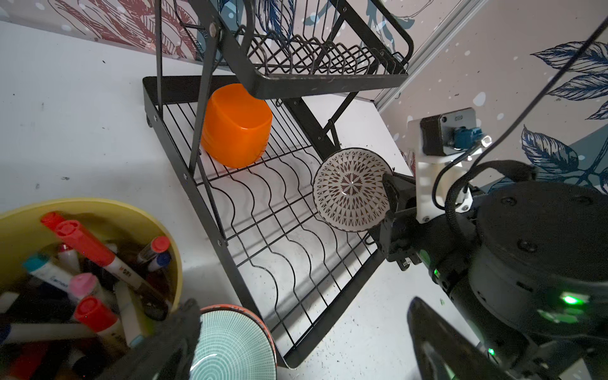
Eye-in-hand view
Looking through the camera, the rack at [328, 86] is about nineteen centimetres away.
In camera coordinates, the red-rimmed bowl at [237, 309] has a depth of twenty-two centimetres.
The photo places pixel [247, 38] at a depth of fourteen centimetres.
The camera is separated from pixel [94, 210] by fifteen centimetres.
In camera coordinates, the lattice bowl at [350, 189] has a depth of thirty-three centimetres.
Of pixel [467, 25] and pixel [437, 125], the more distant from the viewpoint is pixel [467, 25].
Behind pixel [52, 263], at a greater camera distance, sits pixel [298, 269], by twenty centimetres.
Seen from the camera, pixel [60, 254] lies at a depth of sixteen centimetres.
